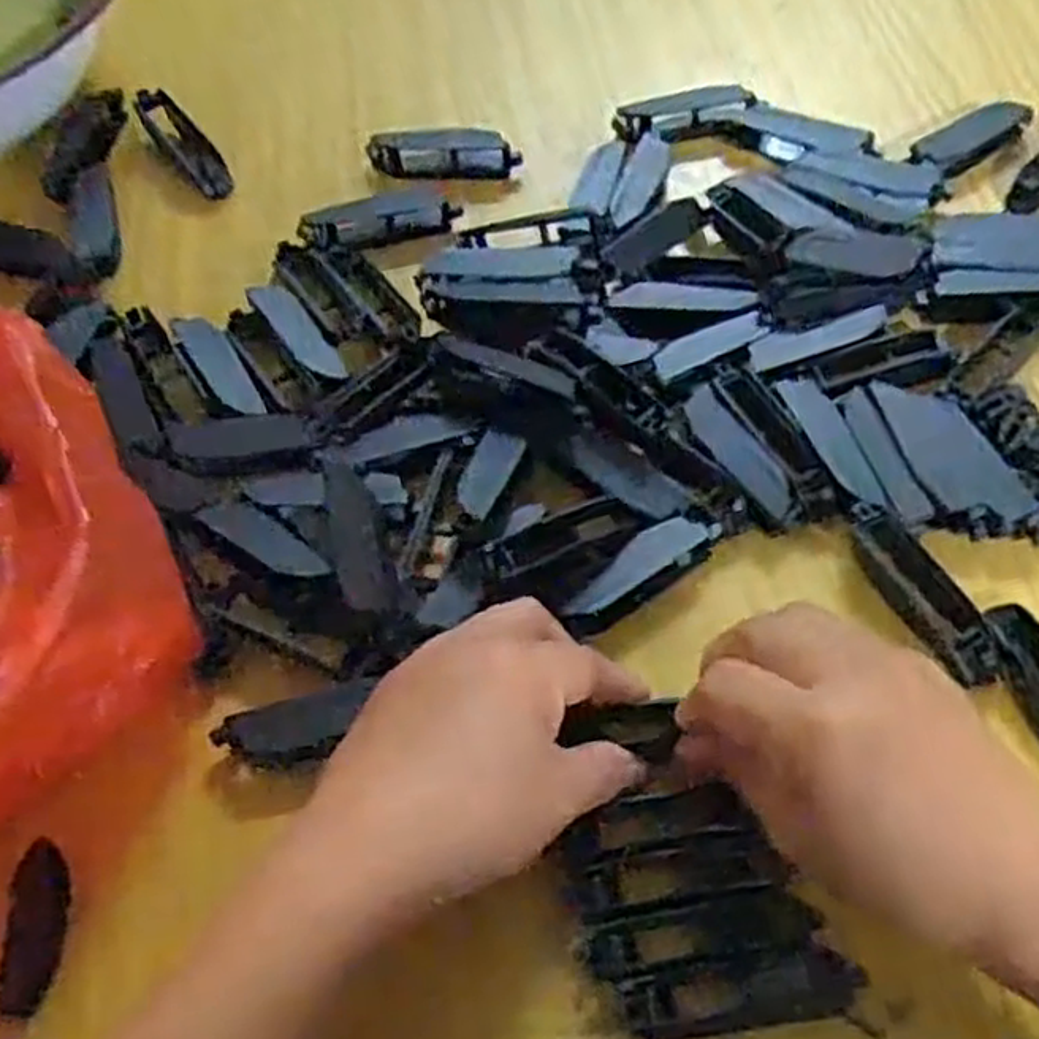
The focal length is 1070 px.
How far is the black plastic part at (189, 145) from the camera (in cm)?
53.0
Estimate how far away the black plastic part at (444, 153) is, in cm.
52.8
